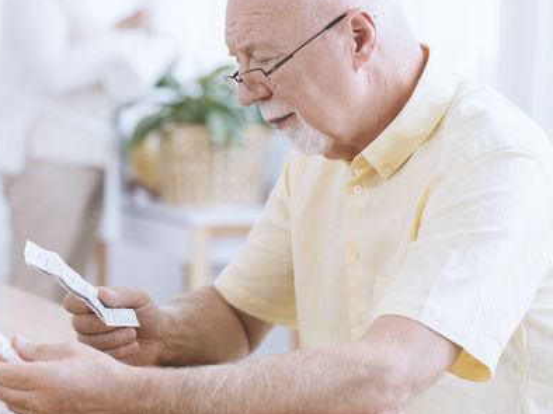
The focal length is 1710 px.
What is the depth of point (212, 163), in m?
4.36
